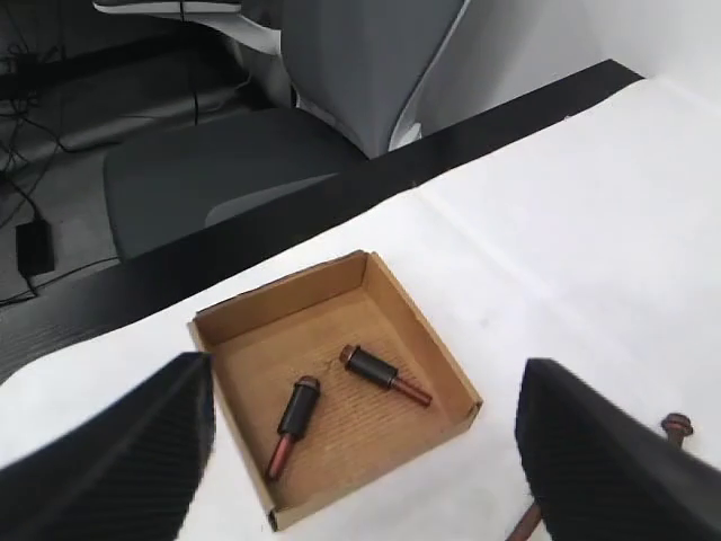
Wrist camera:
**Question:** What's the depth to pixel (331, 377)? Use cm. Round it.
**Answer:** approx. 41 cm

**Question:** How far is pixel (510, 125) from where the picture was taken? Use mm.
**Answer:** approx. 638 mm

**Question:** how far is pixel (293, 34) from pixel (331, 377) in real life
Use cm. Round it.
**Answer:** approx. 77 cm

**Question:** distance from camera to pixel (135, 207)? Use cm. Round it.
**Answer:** approx. 94 cm

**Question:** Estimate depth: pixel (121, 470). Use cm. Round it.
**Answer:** approx. 8 cm

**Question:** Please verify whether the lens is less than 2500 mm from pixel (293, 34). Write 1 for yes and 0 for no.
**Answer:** 1

